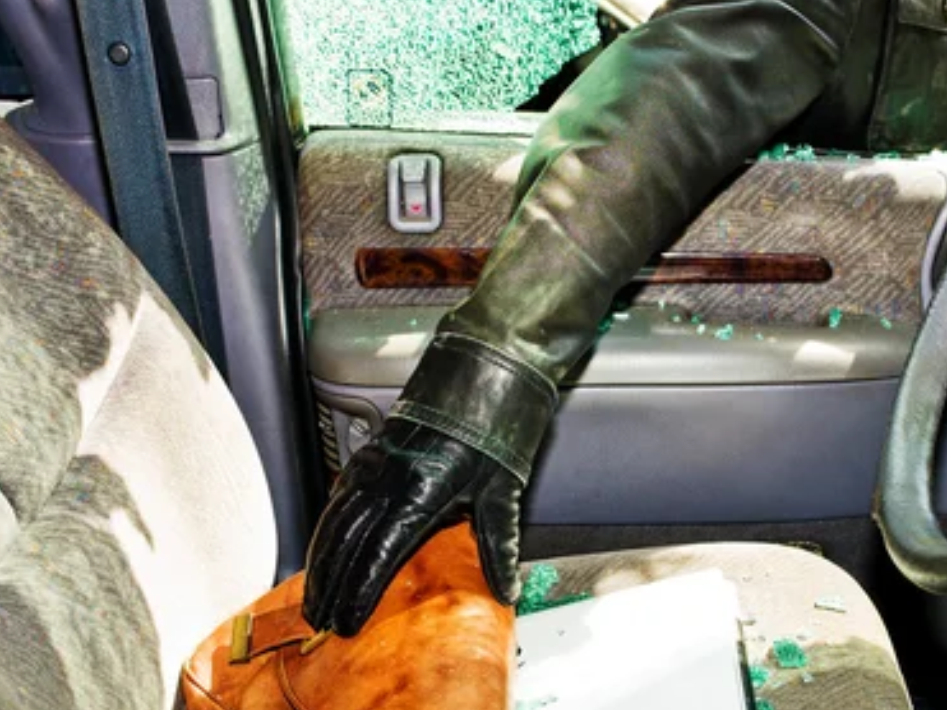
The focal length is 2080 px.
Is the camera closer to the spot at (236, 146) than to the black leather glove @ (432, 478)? No
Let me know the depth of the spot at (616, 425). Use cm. 167.8 centimetres
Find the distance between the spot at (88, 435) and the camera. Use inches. 49.7 inches
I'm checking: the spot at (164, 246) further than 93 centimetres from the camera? Yes
